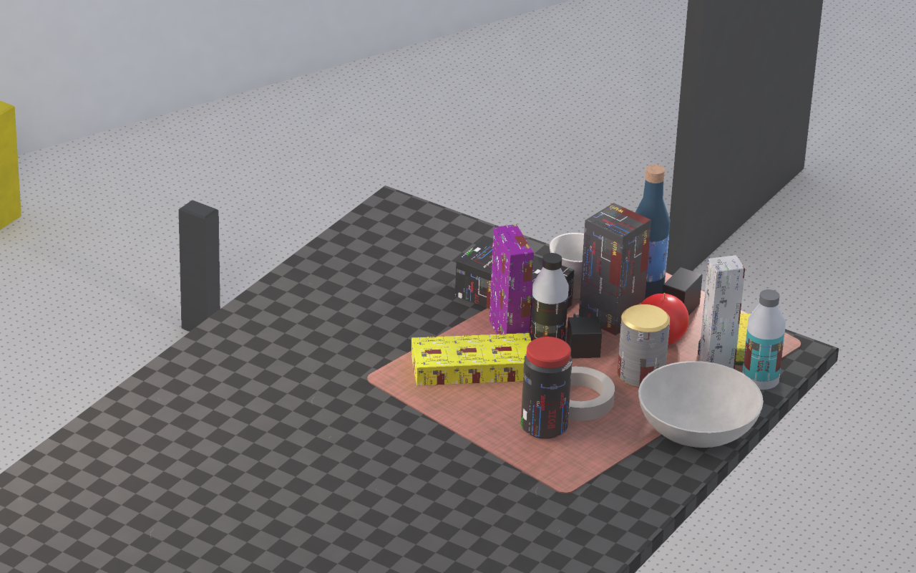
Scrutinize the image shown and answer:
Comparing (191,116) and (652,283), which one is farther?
(191,116)

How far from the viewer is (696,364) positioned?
428.9 cm

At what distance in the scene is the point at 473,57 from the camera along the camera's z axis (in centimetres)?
703.5

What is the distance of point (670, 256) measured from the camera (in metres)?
6.162

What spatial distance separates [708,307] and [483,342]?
1.152ft

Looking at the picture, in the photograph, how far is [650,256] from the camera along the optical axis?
448.7cm

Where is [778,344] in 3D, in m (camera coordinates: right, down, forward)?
(0.489, 0.089, 4.302)

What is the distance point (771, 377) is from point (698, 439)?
241 mm

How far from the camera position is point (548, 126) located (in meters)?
6.755

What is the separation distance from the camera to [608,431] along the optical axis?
4233 millimetres

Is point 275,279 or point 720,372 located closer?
point 720,372

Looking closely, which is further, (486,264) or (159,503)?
(486,264)

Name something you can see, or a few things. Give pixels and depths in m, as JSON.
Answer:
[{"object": "box", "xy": [511, 281], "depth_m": 4.338}, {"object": "bottle", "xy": [549, 300], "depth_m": 4.339}]

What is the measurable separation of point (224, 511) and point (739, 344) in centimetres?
87.7

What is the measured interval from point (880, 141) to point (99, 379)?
2057 millimetres

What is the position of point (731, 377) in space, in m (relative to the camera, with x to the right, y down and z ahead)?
(0.415, 0.137, 4.278)

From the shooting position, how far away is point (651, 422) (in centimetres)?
417.9

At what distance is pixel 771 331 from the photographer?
4282mm
